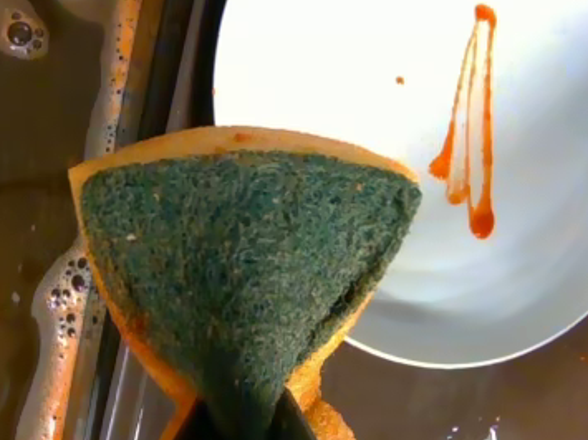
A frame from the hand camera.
[request] Tell me the distance from the viewpoint to the point at (388,240). (in mm) Answer in JSON.
[reply] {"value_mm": 94}
[request] At what distance from the camera does the green-and-yellow sponge near (240,267) appear? (in mm) Answer in JSON.
[reply] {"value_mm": 81}
[request] does the point at (303,291) sit further than 40 mm away from the lens
Answer in JSON.
[reply] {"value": true}
[request] What's the camera depth reading for the point at (217,75)? (in mm) Answer in JSON.
[reply] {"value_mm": 166}
[request] Has the point at (338,48) got more than 90 mm of space between it and the camera? Answer in JSON.
[reply] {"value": true}
[request] Is the point at (444,191) or is the point at (322,247) the farther one from the camera? Answer in JSON.
[reply] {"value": "point at (444,191)"}
